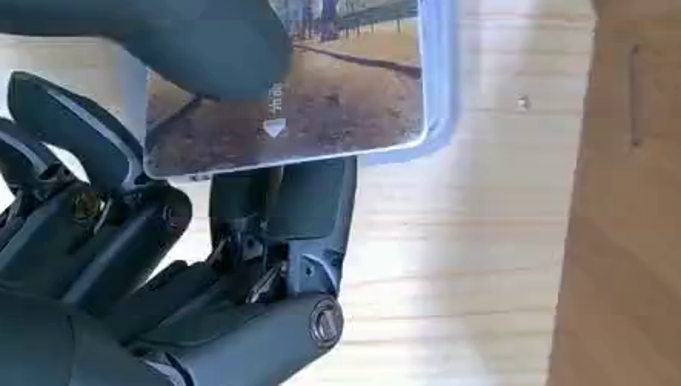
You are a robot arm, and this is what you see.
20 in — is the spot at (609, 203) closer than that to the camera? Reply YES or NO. YES
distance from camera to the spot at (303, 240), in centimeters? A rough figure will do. Approximately 13 cm
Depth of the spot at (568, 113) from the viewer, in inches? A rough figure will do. Approximately 8 in
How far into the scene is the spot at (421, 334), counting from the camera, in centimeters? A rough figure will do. Approximately 22 cm
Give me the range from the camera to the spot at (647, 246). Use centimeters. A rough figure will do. Approximately 17 cm
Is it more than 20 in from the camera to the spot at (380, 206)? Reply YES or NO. NO
